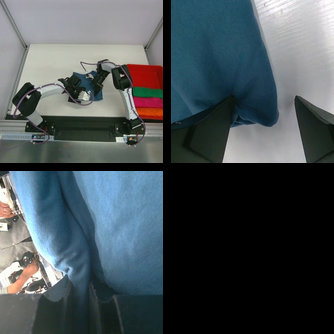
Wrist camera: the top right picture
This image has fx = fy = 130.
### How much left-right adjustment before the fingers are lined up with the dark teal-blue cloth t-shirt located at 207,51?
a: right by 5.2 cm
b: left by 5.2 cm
b

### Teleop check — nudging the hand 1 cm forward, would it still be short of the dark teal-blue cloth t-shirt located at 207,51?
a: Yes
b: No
a

